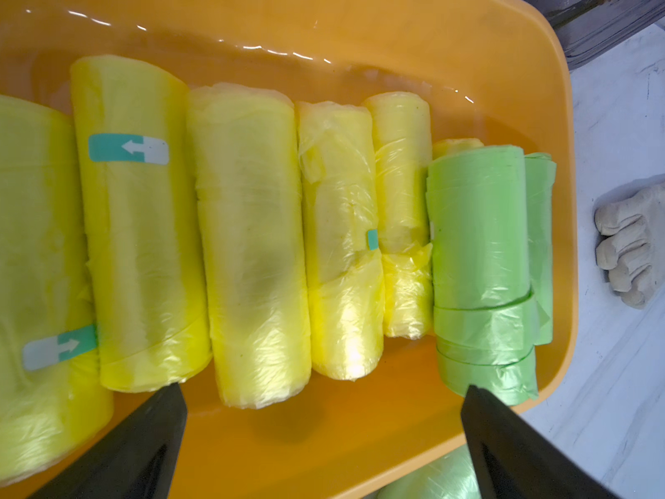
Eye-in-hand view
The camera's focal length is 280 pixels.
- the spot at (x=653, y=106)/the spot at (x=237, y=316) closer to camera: spot at (x=237, y=316)
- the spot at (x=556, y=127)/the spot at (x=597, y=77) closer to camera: spot at (x=556, y=127)
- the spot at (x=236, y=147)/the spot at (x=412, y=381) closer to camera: spot at (x=236, y=147)
